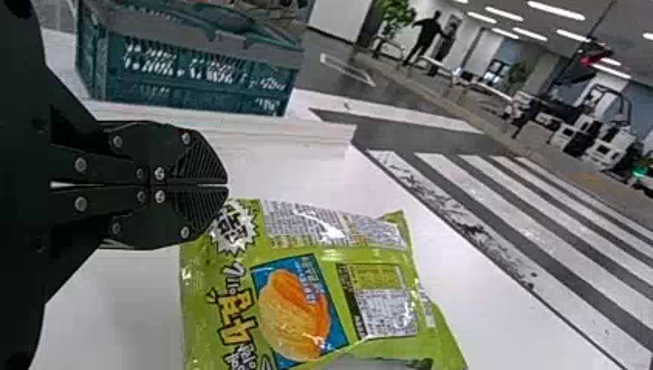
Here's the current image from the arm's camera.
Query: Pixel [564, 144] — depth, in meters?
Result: It's about 7.498 meters away.
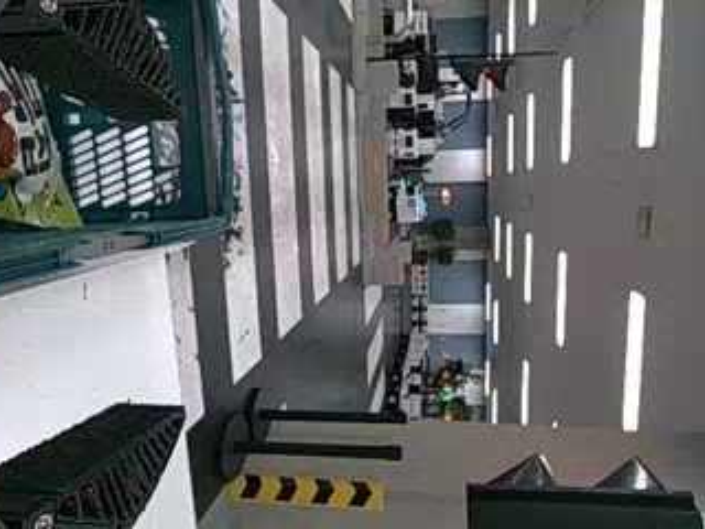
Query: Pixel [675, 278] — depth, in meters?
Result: It's about 3.219 meters away.
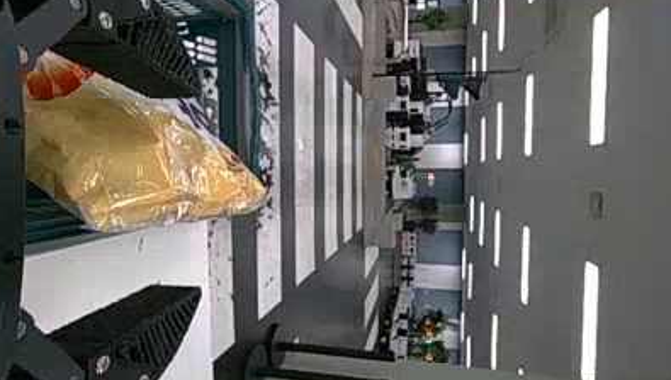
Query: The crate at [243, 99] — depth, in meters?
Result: It's about 0.384 meters away.
